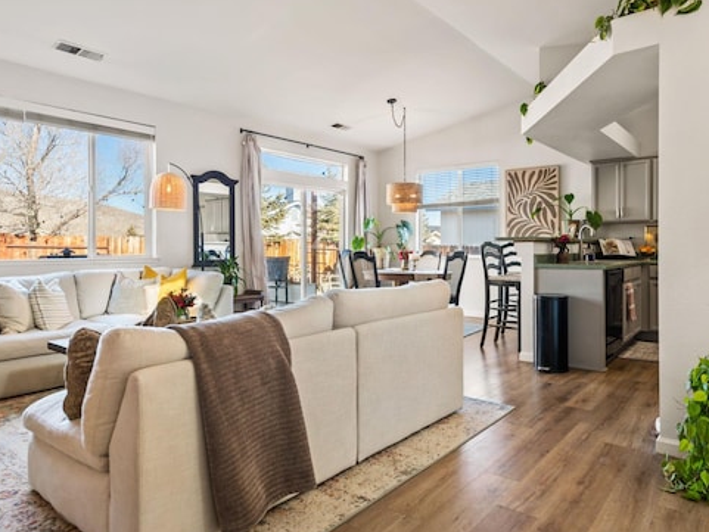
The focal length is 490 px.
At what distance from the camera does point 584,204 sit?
20.9ft

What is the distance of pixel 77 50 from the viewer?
4.50 meters

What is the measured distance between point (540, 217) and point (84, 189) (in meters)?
5.63

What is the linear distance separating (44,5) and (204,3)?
3.70ft

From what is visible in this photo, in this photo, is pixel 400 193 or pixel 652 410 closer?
pixel 652 410

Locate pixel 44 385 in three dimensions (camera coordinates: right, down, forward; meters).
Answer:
(-2.39, 0.92, 4.06)

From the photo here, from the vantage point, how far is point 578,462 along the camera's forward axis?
2486 millimetres

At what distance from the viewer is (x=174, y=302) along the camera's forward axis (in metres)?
3.10

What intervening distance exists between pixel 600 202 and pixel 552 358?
9.70 ft

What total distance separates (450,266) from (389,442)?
10.9ft

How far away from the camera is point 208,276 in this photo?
5159mm

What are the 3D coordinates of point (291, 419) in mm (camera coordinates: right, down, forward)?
(-252, 621, 2049)

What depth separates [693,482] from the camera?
6.89 feet

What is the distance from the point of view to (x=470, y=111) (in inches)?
282

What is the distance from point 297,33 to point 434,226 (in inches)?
166

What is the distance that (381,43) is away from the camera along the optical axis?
5.03 metres

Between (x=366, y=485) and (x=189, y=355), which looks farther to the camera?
(x=366, y=485)

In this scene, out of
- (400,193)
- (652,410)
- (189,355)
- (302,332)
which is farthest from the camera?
(400,193)

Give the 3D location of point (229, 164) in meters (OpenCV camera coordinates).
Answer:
(-1.56, -1.29, 6.31)

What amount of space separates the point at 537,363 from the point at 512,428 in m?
1.49

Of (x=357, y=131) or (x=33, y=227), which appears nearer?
(x=33, y=227)

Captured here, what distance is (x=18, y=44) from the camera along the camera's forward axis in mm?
4344

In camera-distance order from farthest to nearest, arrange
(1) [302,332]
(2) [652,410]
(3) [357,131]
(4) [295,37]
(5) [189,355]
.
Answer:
1. (3) [357,131]
2. (4) [295,37]
3. (2) [652,410]
4. (1) [302,332]
5. (5) [189,355]
